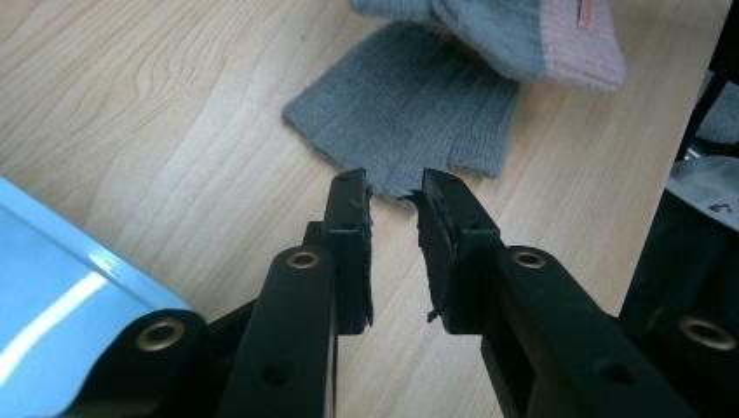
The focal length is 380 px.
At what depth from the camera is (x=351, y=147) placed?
0.197 metres

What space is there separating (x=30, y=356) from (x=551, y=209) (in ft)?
0.836

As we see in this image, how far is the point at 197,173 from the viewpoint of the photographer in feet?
0.608

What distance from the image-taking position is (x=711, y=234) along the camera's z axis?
25.0 centimetres

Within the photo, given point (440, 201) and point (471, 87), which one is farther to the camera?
point (471, 87)

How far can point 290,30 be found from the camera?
0.221 metres

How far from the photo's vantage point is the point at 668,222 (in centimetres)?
25.1

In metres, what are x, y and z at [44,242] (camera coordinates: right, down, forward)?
(-0.140, 0.014, 0.161)

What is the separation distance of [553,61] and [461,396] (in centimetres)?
16.8

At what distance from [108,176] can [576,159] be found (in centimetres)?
25.5

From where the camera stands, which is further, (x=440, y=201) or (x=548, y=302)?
(x=440, y=201)

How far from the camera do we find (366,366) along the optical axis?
0.172m

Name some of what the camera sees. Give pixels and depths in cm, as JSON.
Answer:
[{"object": "light blue plastic basket", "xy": [53, 262], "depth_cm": 16.0}]

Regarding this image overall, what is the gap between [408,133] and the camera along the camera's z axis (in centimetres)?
20.5

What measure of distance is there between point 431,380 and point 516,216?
9.9 centimetres

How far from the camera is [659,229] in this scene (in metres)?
0.247

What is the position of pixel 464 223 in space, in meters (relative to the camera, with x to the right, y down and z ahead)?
(0.021, 0.003, 0.083)

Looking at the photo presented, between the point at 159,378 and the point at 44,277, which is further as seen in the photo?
the point at 44,277
